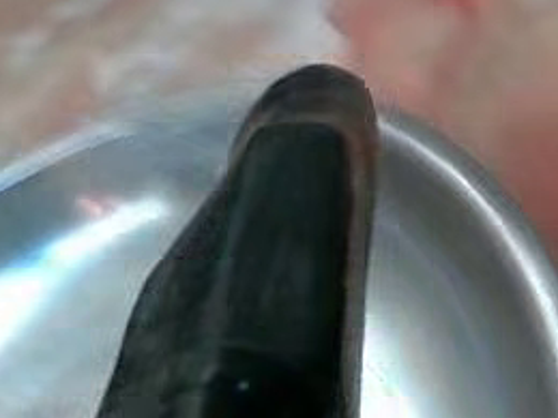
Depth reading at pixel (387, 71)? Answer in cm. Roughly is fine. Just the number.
24
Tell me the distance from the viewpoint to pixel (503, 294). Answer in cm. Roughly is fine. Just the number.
15
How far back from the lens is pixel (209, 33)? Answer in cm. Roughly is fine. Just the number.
31
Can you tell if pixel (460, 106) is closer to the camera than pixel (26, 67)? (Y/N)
Y
